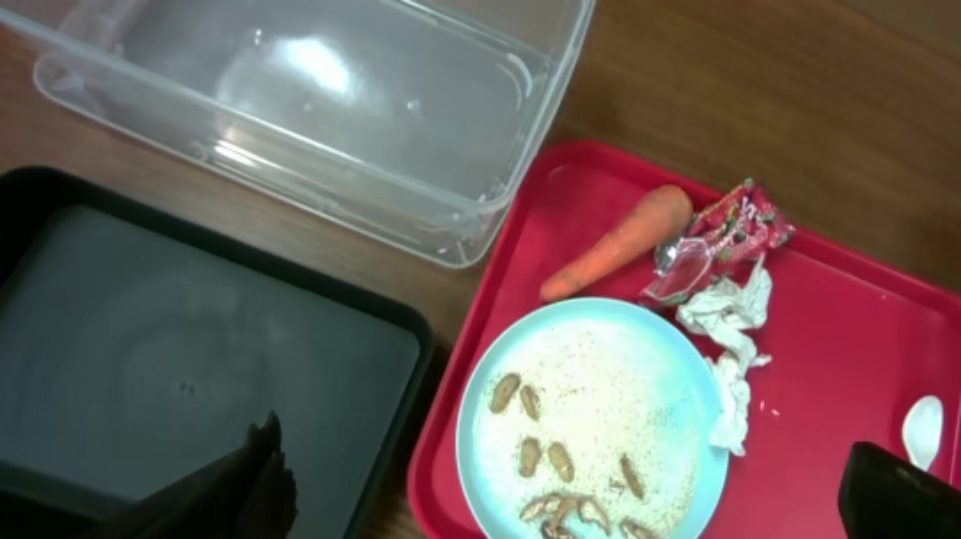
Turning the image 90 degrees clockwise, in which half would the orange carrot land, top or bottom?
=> Bottom.
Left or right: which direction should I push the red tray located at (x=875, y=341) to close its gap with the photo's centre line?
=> Left.
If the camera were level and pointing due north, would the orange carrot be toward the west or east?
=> East.
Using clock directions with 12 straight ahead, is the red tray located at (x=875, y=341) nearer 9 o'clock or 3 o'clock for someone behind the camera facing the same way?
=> 3 o'clock.
